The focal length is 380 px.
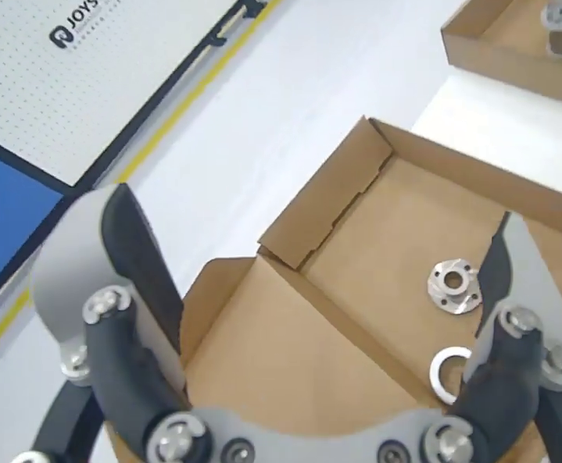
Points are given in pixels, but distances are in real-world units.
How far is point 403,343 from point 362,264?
0.325 feet

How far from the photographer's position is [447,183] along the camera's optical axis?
42.7 cm

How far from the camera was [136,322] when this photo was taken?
0.284 feet

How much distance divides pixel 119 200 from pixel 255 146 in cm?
148.9

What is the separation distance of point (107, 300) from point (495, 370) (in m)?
0.085

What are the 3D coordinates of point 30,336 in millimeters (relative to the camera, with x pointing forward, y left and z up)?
(1637, 1061, -447)

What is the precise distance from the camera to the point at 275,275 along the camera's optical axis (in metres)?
0.411

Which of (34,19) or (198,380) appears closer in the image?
(198,380)

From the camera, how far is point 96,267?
0.093m

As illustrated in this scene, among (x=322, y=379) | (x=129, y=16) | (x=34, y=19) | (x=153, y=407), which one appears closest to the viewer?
(x=153, y=407)

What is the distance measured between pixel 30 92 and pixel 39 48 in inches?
7.90

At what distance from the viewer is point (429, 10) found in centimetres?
135.3

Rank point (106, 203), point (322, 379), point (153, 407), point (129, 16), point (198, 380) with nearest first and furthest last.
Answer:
point (153, 407) < point (106, 203) < point (322, 379) < point (198, 380) < point (129, 16)

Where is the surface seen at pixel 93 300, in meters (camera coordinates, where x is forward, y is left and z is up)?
(0.089, 0.043, -0.016)

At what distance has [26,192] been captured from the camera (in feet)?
5.886

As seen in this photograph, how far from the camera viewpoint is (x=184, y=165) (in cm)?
174.8

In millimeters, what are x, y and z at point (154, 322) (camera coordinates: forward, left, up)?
(90, 30, -21)

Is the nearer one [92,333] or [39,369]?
[92,333]

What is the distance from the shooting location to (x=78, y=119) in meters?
1.829

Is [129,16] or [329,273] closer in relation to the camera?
[329,273]

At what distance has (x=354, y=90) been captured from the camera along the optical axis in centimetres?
140.6

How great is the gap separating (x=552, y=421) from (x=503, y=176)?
1.070 ft

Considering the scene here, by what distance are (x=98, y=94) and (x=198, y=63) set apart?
59.6cm
